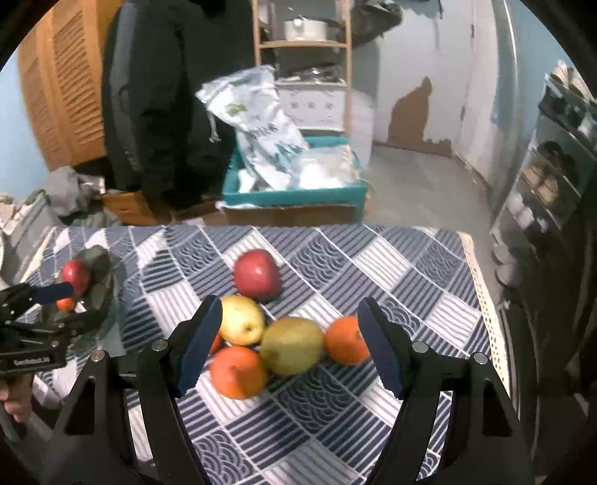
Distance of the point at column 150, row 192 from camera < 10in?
No
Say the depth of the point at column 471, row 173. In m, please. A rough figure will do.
About 1.20m
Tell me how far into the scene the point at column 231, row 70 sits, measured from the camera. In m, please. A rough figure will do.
About 0.52m
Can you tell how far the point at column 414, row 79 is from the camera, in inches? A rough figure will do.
About 41in
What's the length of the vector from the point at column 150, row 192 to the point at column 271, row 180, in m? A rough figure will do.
About 0.39m
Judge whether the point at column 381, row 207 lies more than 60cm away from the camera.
Yes
